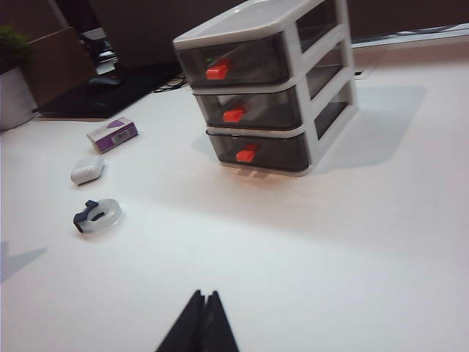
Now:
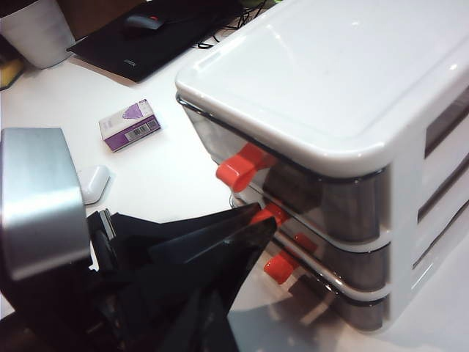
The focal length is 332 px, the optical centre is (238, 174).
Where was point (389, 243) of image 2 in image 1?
[295, 85]
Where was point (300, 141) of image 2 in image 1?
[248, 30]
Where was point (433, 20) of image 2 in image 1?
out of view
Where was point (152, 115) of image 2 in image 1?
[132, 123]
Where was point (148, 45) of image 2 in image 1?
[112, 94]
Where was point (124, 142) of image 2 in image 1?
[111, 144]
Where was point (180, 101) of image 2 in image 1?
[181, 50]
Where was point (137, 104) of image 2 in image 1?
[117, 120]
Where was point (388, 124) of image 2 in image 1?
[280, 18]
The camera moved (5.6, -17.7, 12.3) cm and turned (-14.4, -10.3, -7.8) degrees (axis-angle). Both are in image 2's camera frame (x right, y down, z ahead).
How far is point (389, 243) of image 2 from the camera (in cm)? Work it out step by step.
In image 1: (295, 85)
Lens distortion: small
Without the rotation = (295, 85) rotated by (14.4, 10.3, 7.8) degrees = (389, -6)
Parallax in y = -6 - 243 = -249 px
Pixels from centre = -6 - 174 = -180 px
Depth = (focal length × move down - pixels from centre × move ahead) / parallax = (332 × (-17.7) - (-180) × 12.3) / (-249) = (-5876.4 - (-2214)) / (-249) = -3662.4 / (-249) = 14.7 cm
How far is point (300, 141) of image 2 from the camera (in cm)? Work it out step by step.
In image 1: (248, 30)
Lens distortion: small
Without the rotation = (248, 30) rotated by (14.4, 10.3, 7.8) degrees = (346, -83)
Parallax in y = -83 - 141 = -224 px
Pixels from centre = -83 - 174 = -257 px
Depth = (focal length × move down - pixels from centre × move ahead) / parallax = (332 × (-17.7) - (-257) × 12.3) / (-224) = (-5876.4 - (-3161.1)) / (-224) = -2715.3 / (-224) = 12.1 cm
